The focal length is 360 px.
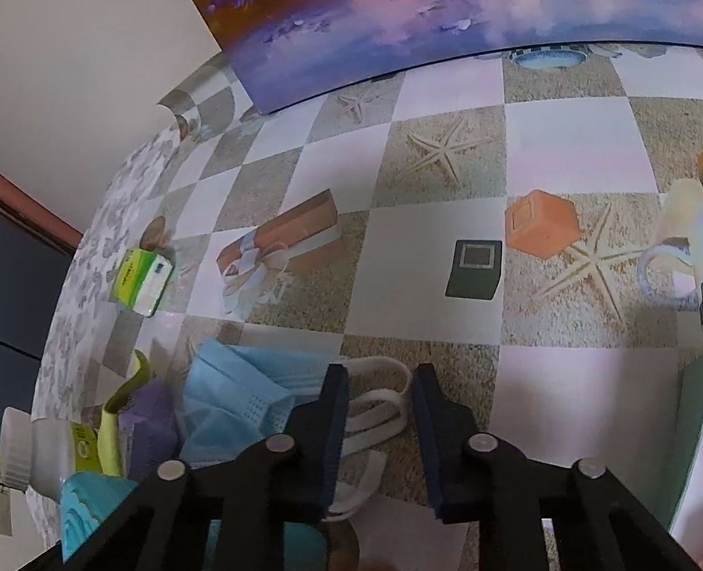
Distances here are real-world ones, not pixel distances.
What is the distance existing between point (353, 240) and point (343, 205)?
2.5 centimetres

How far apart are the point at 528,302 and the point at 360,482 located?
0.09 metres

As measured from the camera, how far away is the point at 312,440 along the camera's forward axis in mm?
84

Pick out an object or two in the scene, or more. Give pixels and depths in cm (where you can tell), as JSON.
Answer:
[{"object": "tabletop", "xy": [565, 148], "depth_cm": 13.0}, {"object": "plain pale wall", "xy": [48, 13]}]

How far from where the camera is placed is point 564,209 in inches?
4.76

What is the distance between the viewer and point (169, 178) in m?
0.35

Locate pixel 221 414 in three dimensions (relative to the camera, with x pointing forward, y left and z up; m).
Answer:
(0.135, 0.054, -0.053)

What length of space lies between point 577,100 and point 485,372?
138mm

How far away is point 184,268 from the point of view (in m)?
0.25

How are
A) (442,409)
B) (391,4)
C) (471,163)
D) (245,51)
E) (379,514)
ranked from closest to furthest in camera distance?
(442,409), (379,514), (471,163), (391,4), (245,51)

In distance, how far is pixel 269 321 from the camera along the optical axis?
0.591 feet

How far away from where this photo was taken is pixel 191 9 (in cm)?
28.8

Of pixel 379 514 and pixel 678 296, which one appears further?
pixel 379 514

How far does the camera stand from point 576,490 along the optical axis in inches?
1.93

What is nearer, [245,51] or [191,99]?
[245,51]

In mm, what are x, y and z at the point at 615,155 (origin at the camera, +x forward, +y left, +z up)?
(115, -110, 55)

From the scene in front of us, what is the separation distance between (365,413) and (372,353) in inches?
0.96

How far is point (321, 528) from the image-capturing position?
0.400 ft
